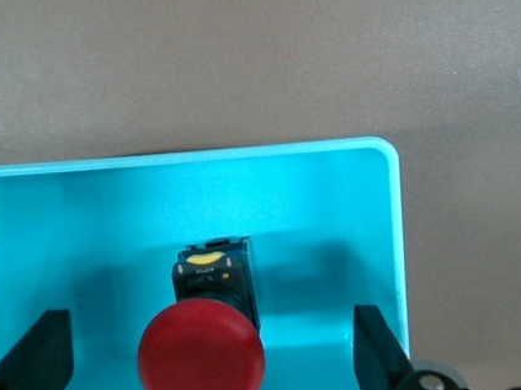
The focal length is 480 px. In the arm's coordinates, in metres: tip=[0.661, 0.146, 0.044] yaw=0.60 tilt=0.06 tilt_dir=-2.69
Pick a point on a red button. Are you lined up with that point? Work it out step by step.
Red button: at (201, 363)
Spot straight below the gripper: (215, 318)
Error right in the picture ≈ -0.001 m
Error up in the picture ≈ -0.002 m
Picture right, in the arm's axes = (cos(yaw), sin(yaw)) = (cos(0.60), sin(0.60)) = (0.825, 0.565)
Picture up, in the arm's axes = (-sin(yaw), cos(yaw)) = (-0.565, 0.825)
Move = error right × picture right + error up × picture up = -0.001 × (0.825, 0.565) + (-0.002) × (-0.565, 0.825) = (0.000, -0.002) m
New position = tip + move = (0.661, 0.146) + (0.000, -0.002) = (0.661, 0.144) m
Distance to move = √(0.000² + (-0.002)²) = 0.002 m
Lined up (within 0.02 m)? 0.002 < 0.02, so yes
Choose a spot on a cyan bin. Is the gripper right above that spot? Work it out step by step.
Cyan bin: at (155, 196)
Spot straight below the gripper: (215, 318)
Error right in the picture ≈ -0.033 m
Error up in the picture ≈ 0.033 m
Picture right, in the arm's axes = (cos(yaw), sin(yaw)) = (cos(0.60), sin(0.60)) = (0.825, 0.565)
Picture up, in the arm's axes = (-sin(yaw), cos(yaw)) = (-0.565, 0.825)
Move = error right × picture right + error up × picture up = -0.033 × (0.825, 0.565) + 0.033 × (-0.565, 0.825) = (-0.046, 0.009) m
New position = tip + move = (0.661, 0.146) + (-0.046, 0.009) = (0.615, 0.155) m
Distance to move = √((-0.046)² + 0.009²) = 0.047 m
Lined up (within 0.02 m)? 0.047 ≥ 0.02, so no
